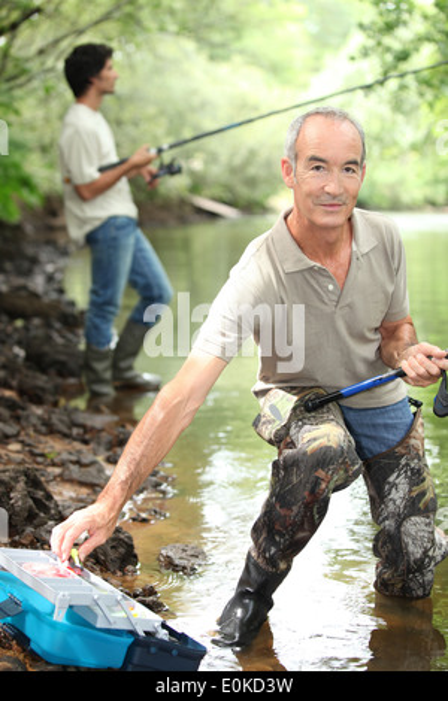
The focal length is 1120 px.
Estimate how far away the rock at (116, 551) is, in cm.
461.7
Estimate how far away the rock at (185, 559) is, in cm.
473.8
